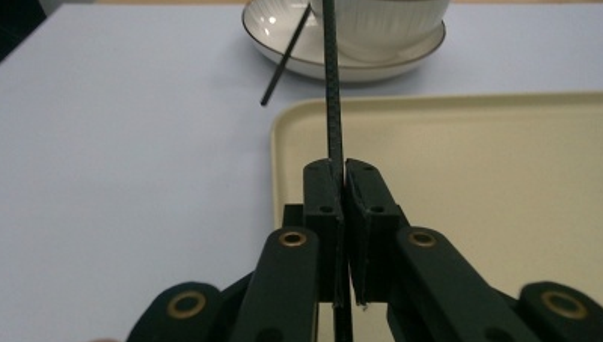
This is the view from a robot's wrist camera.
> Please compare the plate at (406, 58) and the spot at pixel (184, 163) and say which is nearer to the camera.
the spot at pixel (184, 163)
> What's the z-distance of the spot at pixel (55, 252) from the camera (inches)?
6.5 in
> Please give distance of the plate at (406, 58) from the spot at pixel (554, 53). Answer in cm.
18.1 cm
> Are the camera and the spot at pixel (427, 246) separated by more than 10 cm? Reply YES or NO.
NO
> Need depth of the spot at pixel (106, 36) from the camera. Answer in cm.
32.1 cm
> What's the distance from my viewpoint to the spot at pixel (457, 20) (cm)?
37.1 cm
